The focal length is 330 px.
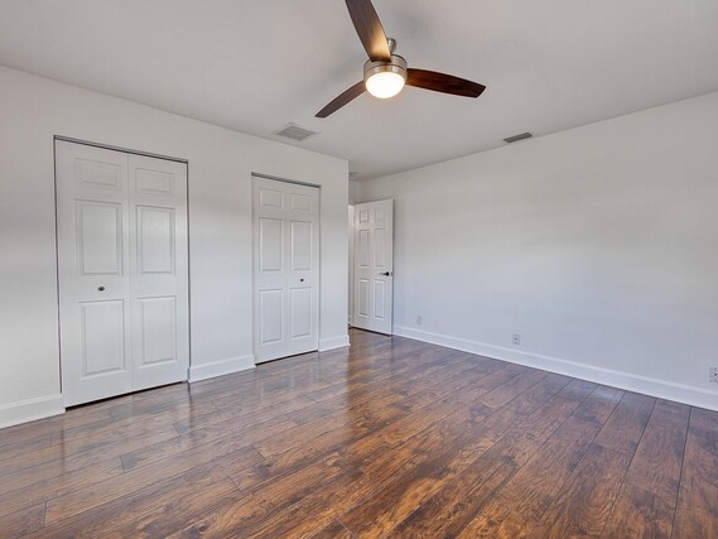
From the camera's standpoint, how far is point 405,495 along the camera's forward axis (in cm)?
174

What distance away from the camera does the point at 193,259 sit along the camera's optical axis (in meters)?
3.14

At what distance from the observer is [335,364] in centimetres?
378

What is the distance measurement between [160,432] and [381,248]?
147 inches

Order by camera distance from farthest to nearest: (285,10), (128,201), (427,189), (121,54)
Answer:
(427,189)
(128,201)
(121,54)
(285,10)

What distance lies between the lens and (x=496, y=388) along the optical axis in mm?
3190

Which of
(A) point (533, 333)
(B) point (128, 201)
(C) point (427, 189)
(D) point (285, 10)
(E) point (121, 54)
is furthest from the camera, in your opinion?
(C) point (427, 189)

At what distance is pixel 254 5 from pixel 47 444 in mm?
2951

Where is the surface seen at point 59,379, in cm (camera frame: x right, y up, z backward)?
(-232, -85, -246)

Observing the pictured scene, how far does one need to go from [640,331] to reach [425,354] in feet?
6.81

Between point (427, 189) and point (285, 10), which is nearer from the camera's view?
point (285, 10)

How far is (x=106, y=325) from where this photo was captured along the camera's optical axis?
2692 millimetres

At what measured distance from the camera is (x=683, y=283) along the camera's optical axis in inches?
118

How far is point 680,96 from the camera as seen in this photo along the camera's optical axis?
2.86 meters

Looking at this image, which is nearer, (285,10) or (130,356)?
(285,10)

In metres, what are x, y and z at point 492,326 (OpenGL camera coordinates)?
(1.62, -0.69, -4.16)

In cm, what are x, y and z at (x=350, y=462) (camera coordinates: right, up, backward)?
(-6, -116, -199)

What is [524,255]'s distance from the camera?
390 centimetres

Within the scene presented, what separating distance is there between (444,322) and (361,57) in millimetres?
3412

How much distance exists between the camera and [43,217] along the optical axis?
7.75 ft

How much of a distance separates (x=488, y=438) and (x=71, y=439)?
2.80 m

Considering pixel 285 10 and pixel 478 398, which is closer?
pixel 285 10

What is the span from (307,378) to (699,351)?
3.41m
